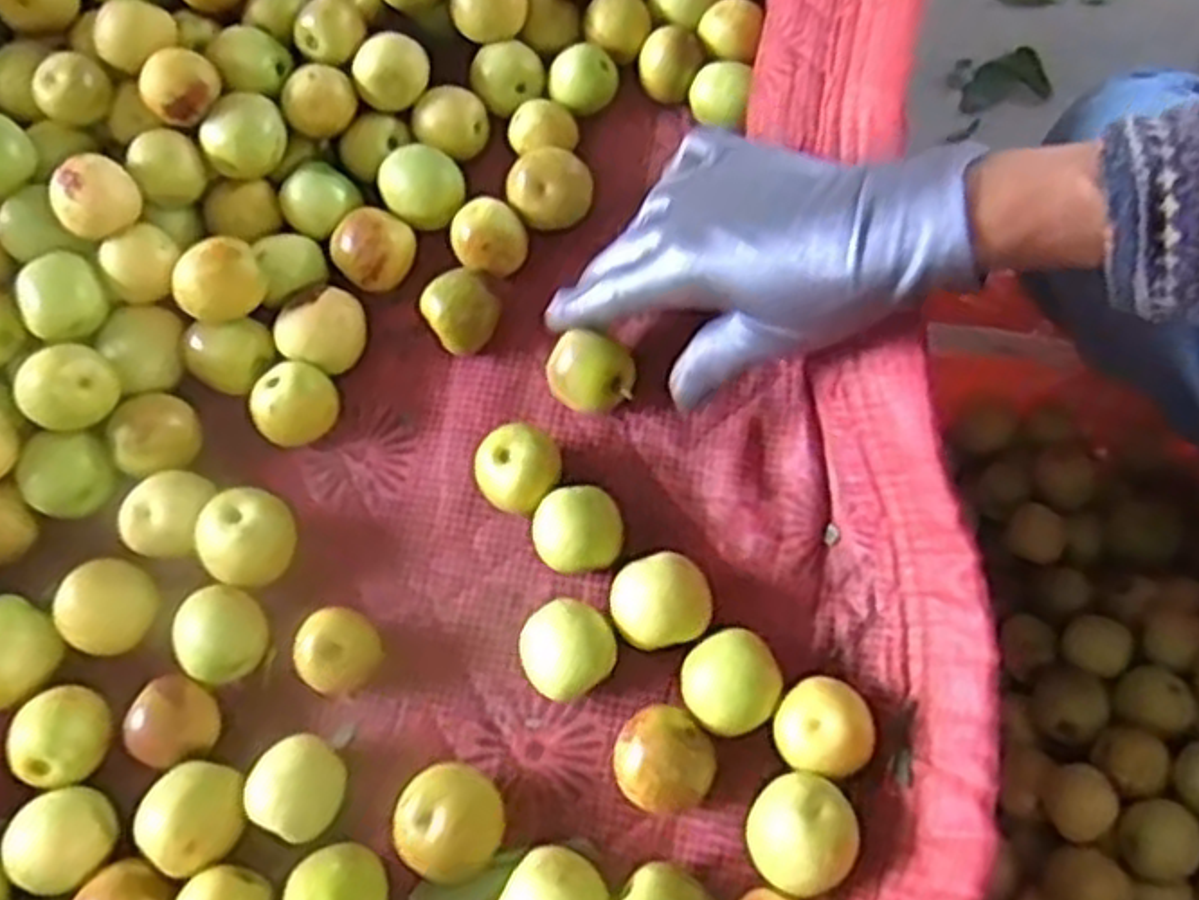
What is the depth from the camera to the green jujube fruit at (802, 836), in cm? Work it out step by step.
Edge pixels: (802, 772), (802, 899)
Physical span across the line of sight ≈ 4.2 cm
Span in the image = 899 - 772 = 127 px
Focal length ≈ 1100 px
Distance = focal length * physical span / span in the image = 1100 * 4.2 / 127 = 36.4 cm
